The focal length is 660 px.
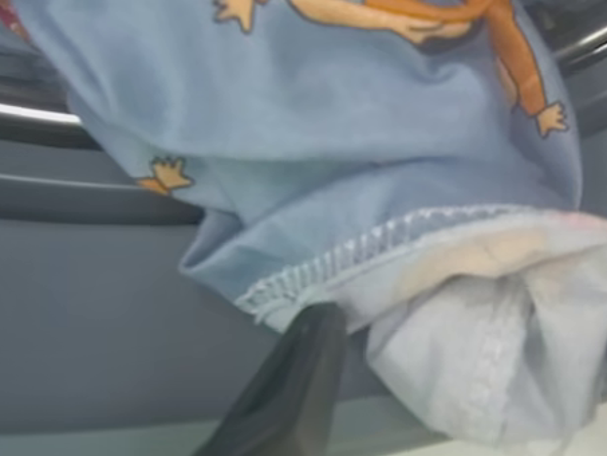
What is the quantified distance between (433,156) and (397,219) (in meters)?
0.01

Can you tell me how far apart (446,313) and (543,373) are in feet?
0.06

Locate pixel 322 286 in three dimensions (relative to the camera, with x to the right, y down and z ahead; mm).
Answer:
(3, 10, 111)

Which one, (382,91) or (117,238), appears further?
(117,238)

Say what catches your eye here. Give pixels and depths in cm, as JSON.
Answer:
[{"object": "hanging clothes", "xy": [304, 173], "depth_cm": 11.4}]

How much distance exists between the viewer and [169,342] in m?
0.14

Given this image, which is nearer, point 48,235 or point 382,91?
point 382,91

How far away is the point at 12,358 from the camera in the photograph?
13.6cm

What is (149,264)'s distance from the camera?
0.15 m

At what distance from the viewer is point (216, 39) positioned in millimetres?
106

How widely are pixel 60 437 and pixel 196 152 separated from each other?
0.06 meters

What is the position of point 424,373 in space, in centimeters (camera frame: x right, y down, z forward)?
(1.9, 2.3, 10.4)

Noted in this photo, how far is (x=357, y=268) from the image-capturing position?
0.349 ft

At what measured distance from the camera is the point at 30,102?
18.2cm

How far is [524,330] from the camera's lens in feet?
0.32

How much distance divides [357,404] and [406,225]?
3.6cm

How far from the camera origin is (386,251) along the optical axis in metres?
0.10
